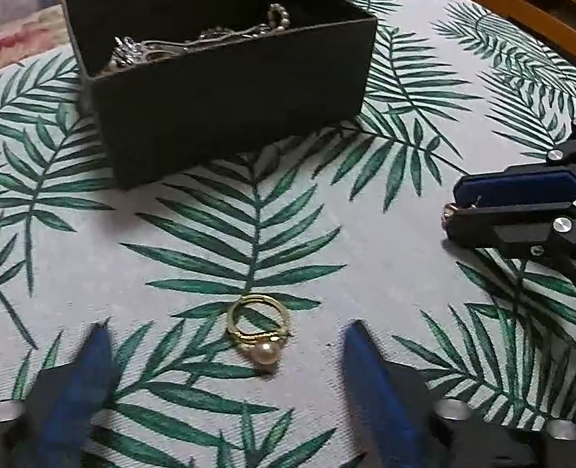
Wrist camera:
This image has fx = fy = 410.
Find the distance between the small pearl at (260, 329) and the camera. Use cm. About 13.2 cm.
The small pearl at (260, 329) to the surface at (311, 153), how far? Use cm. Somewhere around 9.0 cm.
How much distance lies between the surface at (263, 349) and the surface at (448, 21), point to point? Use cm. I'd say 33.6 cm.
Tell me whether the surface at (291, 181) is closer to the camera than the surface at (2, 396). Reply YES or NO. NO
Depth-wise, how much farther is the surface at (448, 21) than the surface at (263, 349)? Use cm. My estimate is 19.1 cm.
How far into the scene is the surface at (125, 17), counting from the camera? Use cm. About 21.0 cm.
